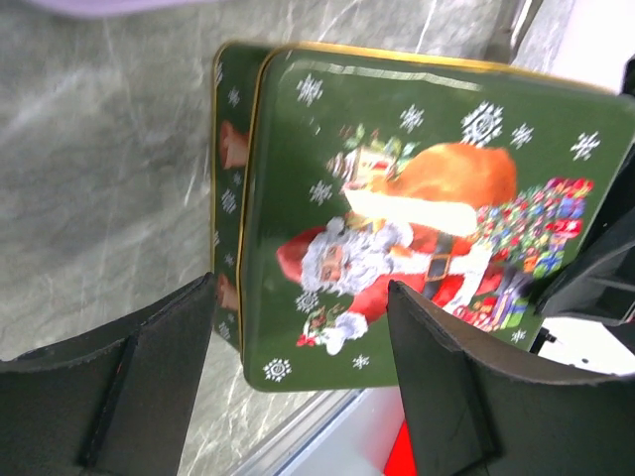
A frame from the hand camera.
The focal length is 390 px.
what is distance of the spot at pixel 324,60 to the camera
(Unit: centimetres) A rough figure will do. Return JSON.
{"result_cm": 14}
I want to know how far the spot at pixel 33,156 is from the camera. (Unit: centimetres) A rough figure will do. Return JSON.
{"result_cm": 13}
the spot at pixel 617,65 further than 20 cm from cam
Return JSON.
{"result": true}
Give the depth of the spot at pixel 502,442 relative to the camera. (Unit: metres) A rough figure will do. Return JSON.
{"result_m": 0.06}
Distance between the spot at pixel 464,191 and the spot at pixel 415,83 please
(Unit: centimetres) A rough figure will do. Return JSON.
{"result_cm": 5}
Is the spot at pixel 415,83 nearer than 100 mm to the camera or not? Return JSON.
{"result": false}
